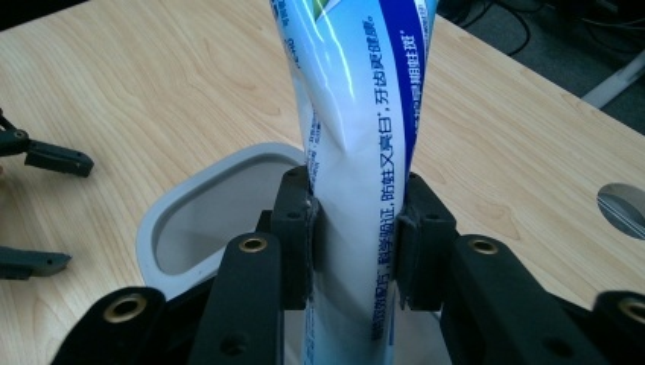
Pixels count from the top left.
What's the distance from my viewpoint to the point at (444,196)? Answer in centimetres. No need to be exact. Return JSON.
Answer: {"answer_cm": 26}
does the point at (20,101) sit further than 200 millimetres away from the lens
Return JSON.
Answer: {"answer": true}
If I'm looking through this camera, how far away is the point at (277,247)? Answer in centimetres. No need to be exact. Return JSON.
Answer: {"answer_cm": 7}
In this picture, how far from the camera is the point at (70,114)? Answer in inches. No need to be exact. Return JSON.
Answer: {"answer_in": 12}
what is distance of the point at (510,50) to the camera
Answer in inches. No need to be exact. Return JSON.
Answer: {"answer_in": 54}
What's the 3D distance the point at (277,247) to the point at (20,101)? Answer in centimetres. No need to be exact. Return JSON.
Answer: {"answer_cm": 37}
